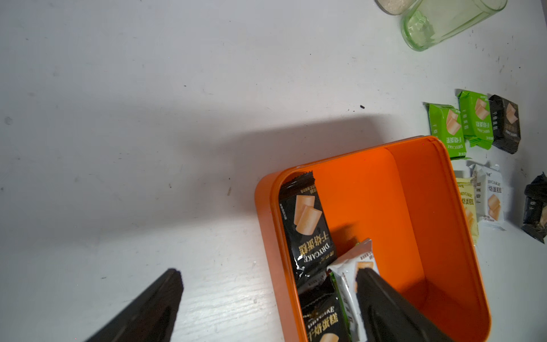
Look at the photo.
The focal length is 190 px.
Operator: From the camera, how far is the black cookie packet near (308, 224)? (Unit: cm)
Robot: 16.3cm.
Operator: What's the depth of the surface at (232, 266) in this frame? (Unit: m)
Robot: 0.173m.
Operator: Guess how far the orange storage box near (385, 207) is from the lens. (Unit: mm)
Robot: 227mm.
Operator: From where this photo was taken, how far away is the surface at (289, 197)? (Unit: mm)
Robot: 161mm.
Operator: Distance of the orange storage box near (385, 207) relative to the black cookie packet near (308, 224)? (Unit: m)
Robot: 0.121m.
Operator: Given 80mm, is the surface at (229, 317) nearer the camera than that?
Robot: Nope.
